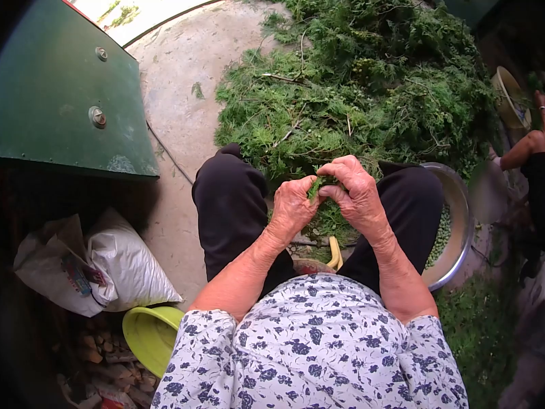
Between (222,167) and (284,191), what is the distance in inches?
4.04

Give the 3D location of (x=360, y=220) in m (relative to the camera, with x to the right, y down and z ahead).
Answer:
(0.120, 0.022, 0.269)

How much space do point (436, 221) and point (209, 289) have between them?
16.04 inches

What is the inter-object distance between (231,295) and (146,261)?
629mm

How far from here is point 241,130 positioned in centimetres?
67.7

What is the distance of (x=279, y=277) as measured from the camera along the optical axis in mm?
361

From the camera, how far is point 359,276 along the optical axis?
359 mm

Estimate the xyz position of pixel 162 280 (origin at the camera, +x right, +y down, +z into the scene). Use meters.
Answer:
(-0.471, 0.323, 0.763)

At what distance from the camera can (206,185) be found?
1.034 feet

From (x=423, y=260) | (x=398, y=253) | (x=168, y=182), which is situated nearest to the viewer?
(x=398, y=253)

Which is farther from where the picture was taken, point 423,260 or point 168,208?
point 168,208

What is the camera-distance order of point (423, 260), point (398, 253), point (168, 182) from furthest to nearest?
point (168, 182) → point (423, 260) → point (398, 253)

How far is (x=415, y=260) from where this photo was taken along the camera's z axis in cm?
28.5

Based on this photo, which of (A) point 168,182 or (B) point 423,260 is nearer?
(B) point 423,260

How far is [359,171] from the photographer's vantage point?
0.915 ft

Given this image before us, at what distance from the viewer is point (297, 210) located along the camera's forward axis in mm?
303

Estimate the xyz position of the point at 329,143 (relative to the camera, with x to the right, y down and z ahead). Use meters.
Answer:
(0.178, -0.192, 0.623)

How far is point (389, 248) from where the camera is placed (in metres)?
0.27

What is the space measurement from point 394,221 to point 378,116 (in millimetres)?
538

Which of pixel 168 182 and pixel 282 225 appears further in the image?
pixel 168 182

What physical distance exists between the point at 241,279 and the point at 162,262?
0.71 metres

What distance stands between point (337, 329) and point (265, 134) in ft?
1.82

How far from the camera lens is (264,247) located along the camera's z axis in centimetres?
30.8
